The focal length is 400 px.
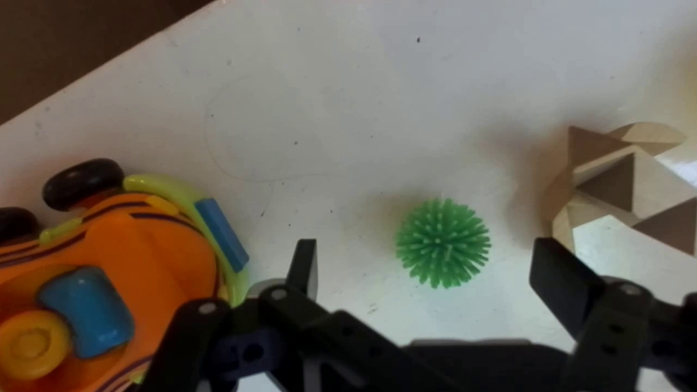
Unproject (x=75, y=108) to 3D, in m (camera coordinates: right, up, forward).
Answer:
(-0.119, 0.038, 0.176)

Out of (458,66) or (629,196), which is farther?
(458,66)

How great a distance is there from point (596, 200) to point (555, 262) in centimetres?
4.0

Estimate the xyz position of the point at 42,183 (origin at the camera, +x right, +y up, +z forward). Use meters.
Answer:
(-0.135, 0.005, 0.178)

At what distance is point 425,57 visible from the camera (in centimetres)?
18.1

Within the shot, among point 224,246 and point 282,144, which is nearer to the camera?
point 224,246

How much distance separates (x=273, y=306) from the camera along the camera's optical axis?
0.354 ft

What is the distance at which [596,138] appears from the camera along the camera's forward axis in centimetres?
15.3

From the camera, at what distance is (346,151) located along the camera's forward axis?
0.604ft

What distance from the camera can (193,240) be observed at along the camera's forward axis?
0.143m

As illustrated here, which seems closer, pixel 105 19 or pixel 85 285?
pixel 85 285

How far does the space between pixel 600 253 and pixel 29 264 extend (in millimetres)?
238

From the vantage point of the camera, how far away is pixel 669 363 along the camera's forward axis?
113mm

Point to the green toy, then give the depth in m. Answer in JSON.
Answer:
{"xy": [443, 244], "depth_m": 0.165}

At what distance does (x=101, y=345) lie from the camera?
0.444 ft

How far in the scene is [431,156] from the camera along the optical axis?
7.34 inches

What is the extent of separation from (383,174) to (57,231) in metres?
0.127

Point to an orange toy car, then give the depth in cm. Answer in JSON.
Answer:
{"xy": [157, 256], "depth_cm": 12.7}

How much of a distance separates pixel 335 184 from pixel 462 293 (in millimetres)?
82
